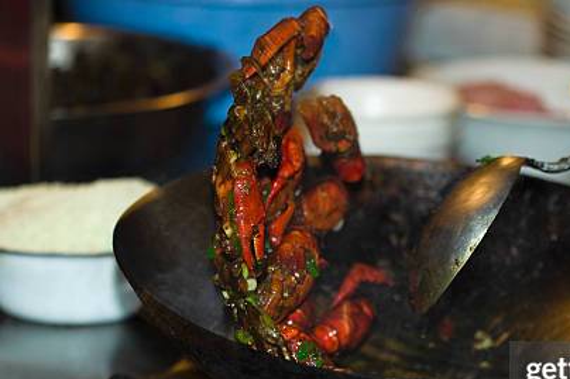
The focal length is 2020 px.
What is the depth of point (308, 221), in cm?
125.6
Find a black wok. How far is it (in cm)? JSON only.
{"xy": [481, 310], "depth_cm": 131.6}
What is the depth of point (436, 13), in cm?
226.5
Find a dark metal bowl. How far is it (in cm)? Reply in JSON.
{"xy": [131, 116], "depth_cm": 151.8}
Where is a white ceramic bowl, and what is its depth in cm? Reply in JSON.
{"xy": [560, 95], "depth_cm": 189.4}
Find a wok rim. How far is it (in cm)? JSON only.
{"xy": [329, 371], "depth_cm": 109.6}
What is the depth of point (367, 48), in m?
1.857
